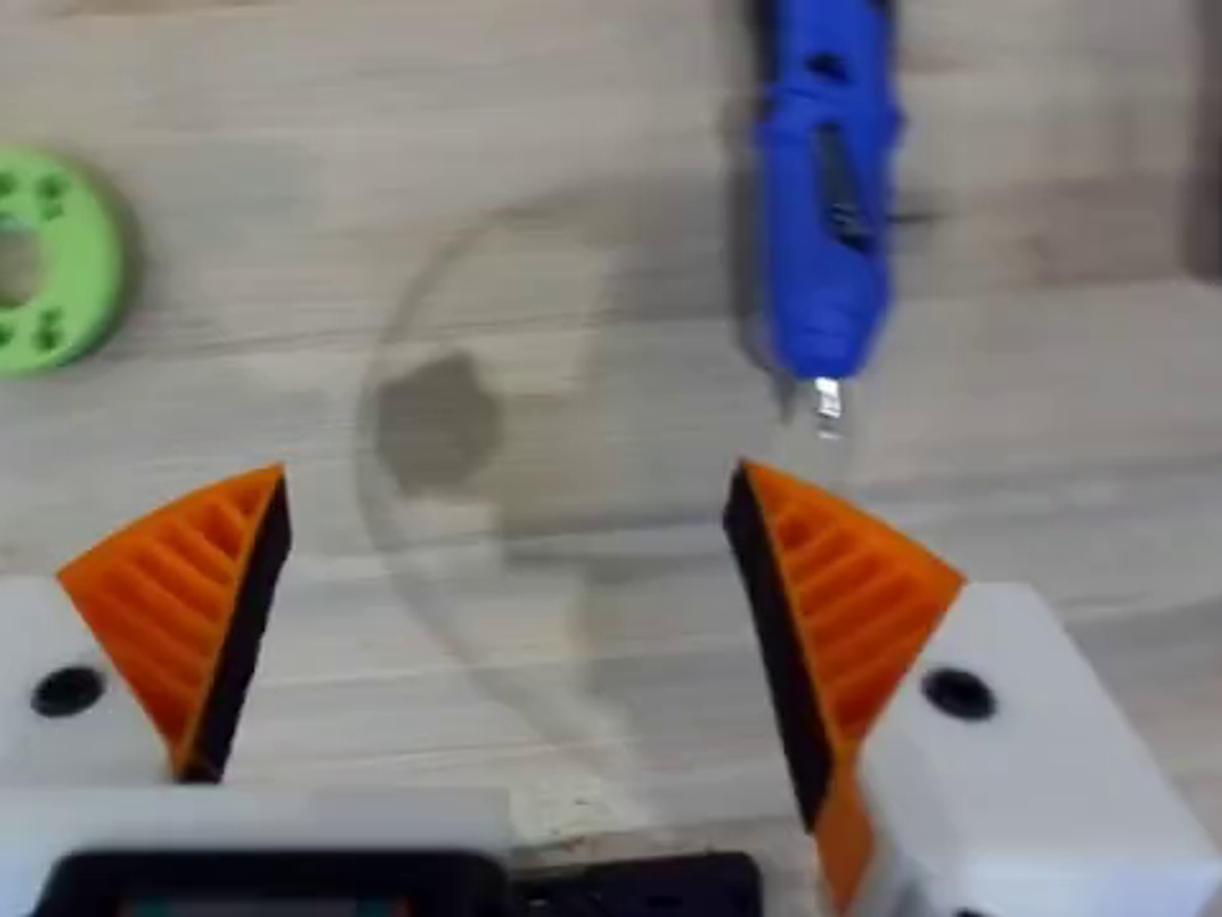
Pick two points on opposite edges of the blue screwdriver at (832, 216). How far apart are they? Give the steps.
Physical span ≈ 4.4 cm
Opposite edges: (761, 218), (886, 215)
Span in pixels = √((886 - 761)² + (218 - 215)²) = 125 px
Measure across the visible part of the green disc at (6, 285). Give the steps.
Physical span ≈ 8.7 cm
Opposite edges: (6, 149), (6, 373)
Span in pixels = 373 - 149 = 224 px
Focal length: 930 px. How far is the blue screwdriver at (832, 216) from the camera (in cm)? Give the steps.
Depth = focal length · physical span / span in pixels = 930 · 4.4 / 125 = 32.7 cm
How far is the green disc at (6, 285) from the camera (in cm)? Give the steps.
Depth = focal length · physical span / span in pixels = 930 · 8.7 / 224 = 36.1 cm
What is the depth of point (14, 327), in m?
0.369
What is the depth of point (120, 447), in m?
0.396
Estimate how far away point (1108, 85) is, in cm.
37.4
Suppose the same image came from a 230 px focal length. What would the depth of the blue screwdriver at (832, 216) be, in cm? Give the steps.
Depth = focal length · physical span / span in pixels = 230 · 4.4 / 125 = 8.1 cm
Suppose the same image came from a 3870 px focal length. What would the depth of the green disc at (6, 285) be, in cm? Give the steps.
Depth = focal length · physical span / span in pixels = 3870 · 8.7 / 224 = 150.3 cm
